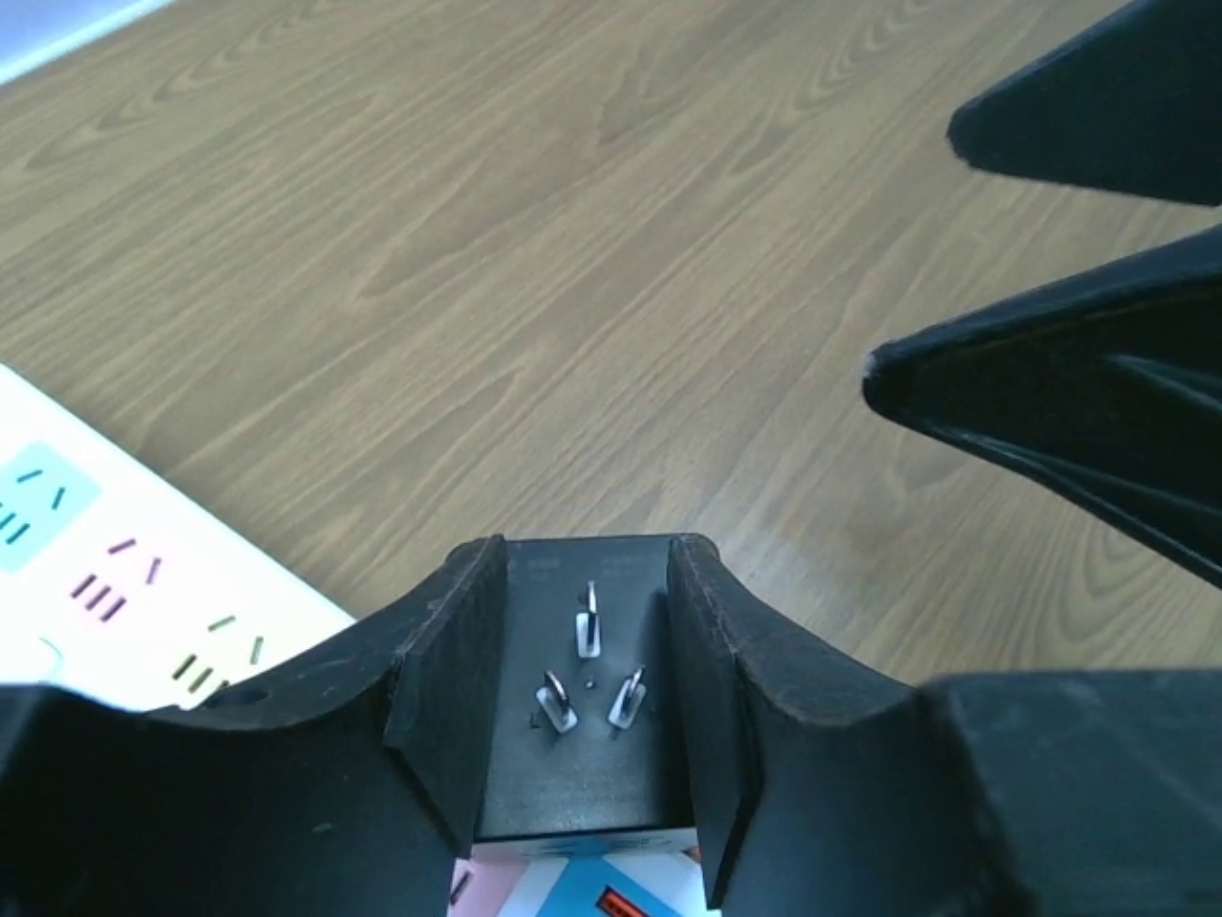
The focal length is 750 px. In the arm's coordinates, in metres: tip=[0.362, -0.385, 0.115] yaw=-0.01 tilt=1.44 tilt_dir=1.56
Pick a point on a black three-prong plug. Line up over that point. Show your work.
Black three-prong plug: at (587, 671)
Going straight down, the gripper lands at: (588, 570)
Gap right in the picture ≈ -0.001 m
Gap up in the picture ≈ -0.021 m
Picture right, in the arm's axes = (cos(yaw), sin(yaw)) = (cos(-0.01), sin(-0.01)) = (1.000, -0.010)
Picture up, in the arm's axes = (-sin(yaw), cos(yaw)) = (0.010, 1.000)
Move = gap right × picture right + gap up × picture up = -0.001 × (1.000, -0.010) + (-0.021) × (0.010, 1.000) = (-0.001, -0.021) m
Goal = tip + move = (0.362, -0.385) + (-0.001, -0.021) = (0.361, -0.406) m
Distance to move = √((-0.001)² + (-0.021)²) = 0.021 m
Lined up before the move (within 0.02 m)? 0.021 ≥ 0.02, so no
